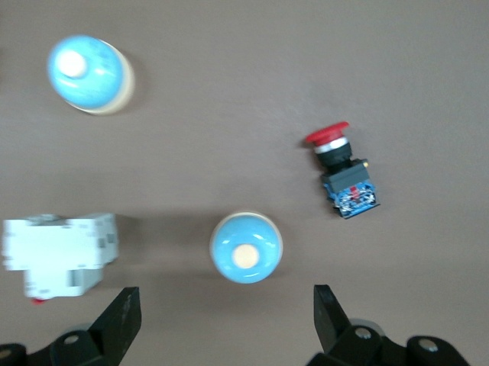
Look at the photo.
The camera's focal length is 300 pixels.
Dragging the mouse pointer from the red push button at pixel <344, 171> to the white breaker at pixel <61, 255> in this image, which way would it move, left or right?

left

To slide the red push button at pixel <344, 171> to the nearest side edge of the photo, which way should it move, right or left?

right

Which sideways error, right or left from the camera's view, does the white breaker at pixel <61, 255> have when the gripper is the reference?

left

